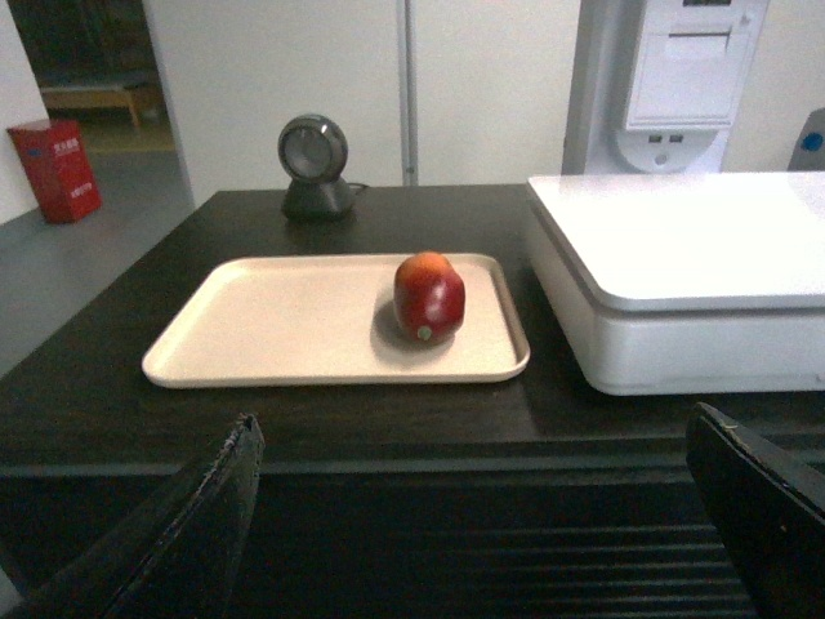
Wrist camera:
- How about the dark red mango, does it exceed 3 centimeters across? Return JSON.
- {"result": true}
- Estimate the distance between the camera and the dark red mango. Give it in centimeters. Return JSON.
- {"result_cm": 40.6}
